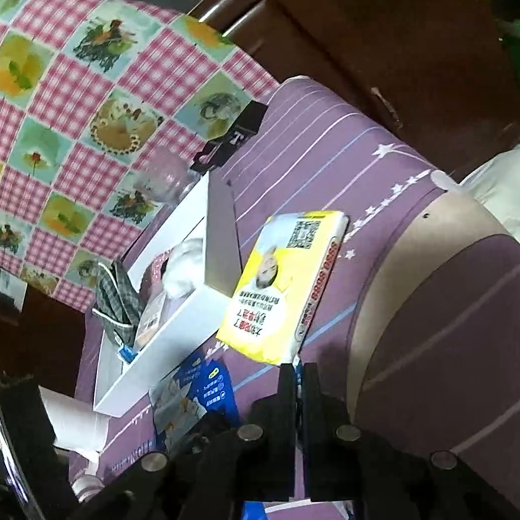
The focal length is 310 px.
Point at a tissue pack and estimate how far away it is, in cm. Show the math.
Location: (282, 285)
Endpoints: (251, 359), (311, 212)
Size in pixels = √((311 - 251)² + (359 - 212)²) = 159 px
Physical size ≈ 9.8 cm
Distance from the camera = focal length · physical size / size in pixels = 310 · 9.8 / 159 = 19.1 cm
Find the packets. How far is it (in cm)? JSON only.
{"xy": [193, 395], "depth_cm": 22.0}
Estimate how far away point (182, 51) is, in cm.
34.5
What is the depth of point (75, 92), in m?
0.31
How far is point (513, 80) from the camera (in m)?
0.47
